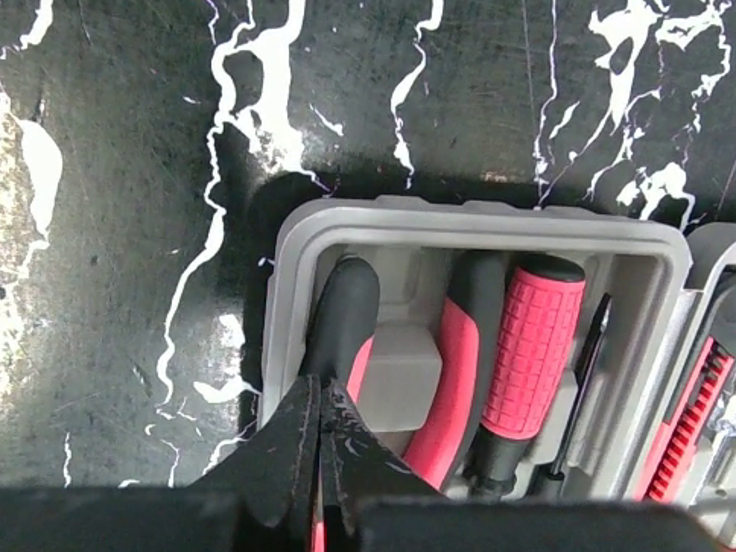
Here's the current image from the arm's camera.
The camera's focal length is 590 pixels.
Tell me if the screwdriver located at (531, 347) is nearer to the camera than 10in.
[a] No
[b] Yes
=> [b] Yes
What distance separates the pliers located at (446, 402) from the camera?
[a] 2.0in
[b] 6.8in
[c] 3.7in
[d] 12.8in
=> [b] 6.8in
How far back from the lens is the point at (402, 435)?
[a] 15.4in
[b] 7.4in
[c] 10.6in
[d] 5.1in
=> [b] 7.4in
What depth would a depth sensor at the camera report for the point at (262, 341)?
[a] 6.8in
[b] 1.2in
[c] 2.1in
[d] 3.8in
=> [a] 6.8in
